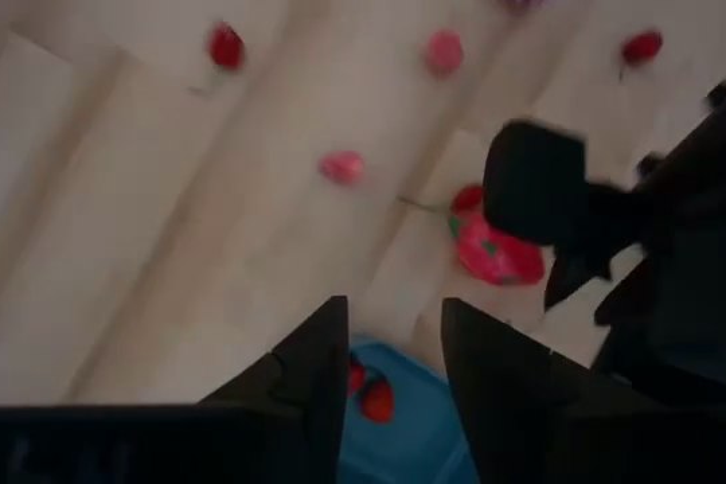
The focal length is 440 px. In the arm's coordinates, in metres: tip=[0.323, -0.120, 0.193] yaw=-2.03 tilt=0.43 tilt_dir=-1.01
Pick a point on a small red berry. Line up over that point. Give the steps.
Small red berry: pixel (225, 46)
Where the gripper would land: (304, 277)
Offset right in the image ≈ -0.052 m
Offset up in the image ≈ 0.148 m
Image right, in the arm's axes = (cos(yaw), sin(yaw)) = (cos(-2.03), sin(-2.03)) = (-0.443, -0.896)
Image up, in the arm's axes = (-sin(yaw), cos(yaw)) = (0.896, -0.443)
Move = offset right × image right + offset up × image up = -0.052 × (-0.443, -0.896) + 0.148 × (0.896, -0.443) = (0.156, -0.019) m
Goal = tip + move = (0.323, -0.120) + (0.156, -0.019) = (0.479, -0.139) m
Distance to move = √(0.156² + (-0.019)²) = 0.157 m
Already lined up (within 0.02 m)? 0.157 ≥ 0.02, so no
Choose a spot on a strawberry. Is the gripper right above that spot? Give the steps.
Strawberry: pixel (377, 397)
Where the gripper would land: (304, 277)
Offset right in the image ≈ 0.049 m
Offset up in the image ≈ -0.083 m
Image right, in the arm's axes = (cos(yaw), sin(yaw)) = (cos(-2.03), sin(-2.03)) = (-0.443, -0.896)
Image up, in the arm's axes = (-sin(yaw), cos(yaw)) = (0.896, -0.443)
Move = offset right × image right + offset up × image up = 0.049 × (-0.443, -0.896) + (-0.083) × (0.896, -0.443) = (-0.096, -0.007) m
Goal = tip + move = (0.323, -0.120) + (-0.096, -0.007) = (0.227, -0.127) m
Distance to move = √((-0.096)² + (-0.007)²) = 0.096 m
Lined up (within 0.02 m)? 0.096 ≥ 0.02, so no
